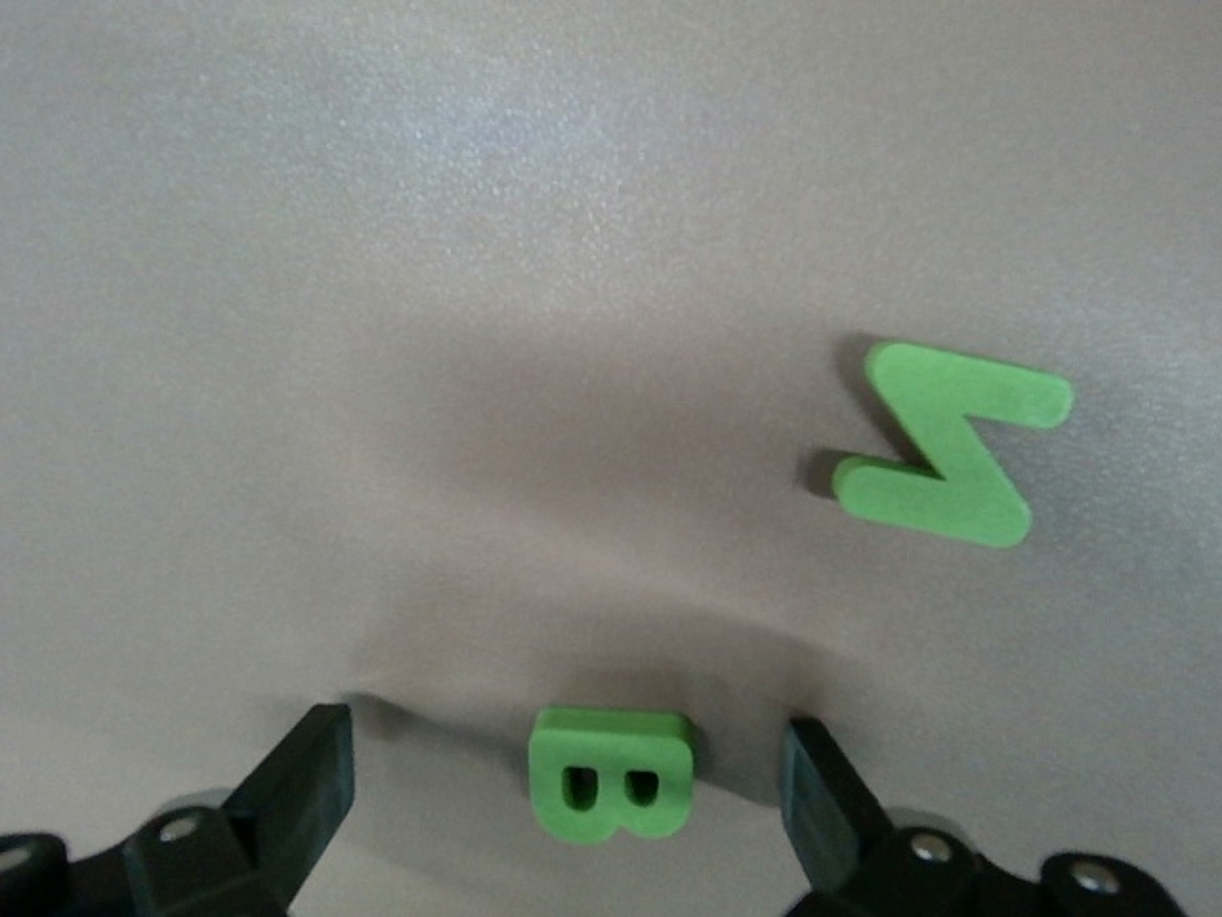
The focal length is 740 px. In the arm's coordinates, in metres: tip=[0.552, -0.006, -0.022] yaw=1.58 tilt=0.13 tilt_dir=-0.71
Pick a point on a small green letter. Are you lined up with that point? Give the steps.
Small green letter: at (608, 768)
Where the gripper would land: (570, 746)
Offset right in the image ≈ 0.011 m
Offset up in the image ≈ 0.010 m, after correcting for the viewing angle (in raw pixels, the point is below the landing spot)
Image right, in the arm's axes = (cos(yaw), sin(yaw)) = (cos(1.58), sin(1.58)) = (-0.009, 1.000)
Image up, in the arm's axes = (-sin(yaw), cos(yaw)) = (-1.000, -0.009)
Move = offset right * image right + offset up * image up = 0.011 * (-0.009, 1.000) + 0.010 * (-1.000, -0.009) = (-0.010, 0.011) m
Target = tip + move = (0.552, -0.006) + (-0.010, 0.011) = (0.542, 0.005) m
Distance to move = sqrt((-0.010)^2 + 0.011^2) = 0.015 m
Lined up (within 0.02 m)? 0.015 < 0.02, so yes
